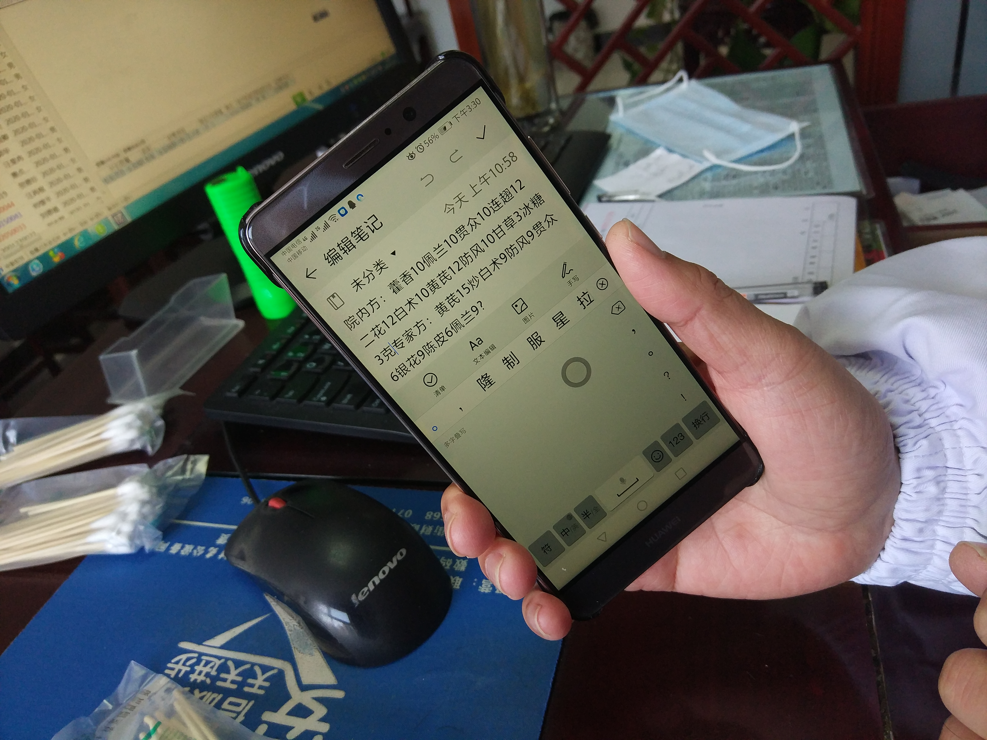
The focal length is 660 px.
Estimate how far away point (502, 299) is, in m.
0.19
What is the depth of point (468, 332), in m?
0.19
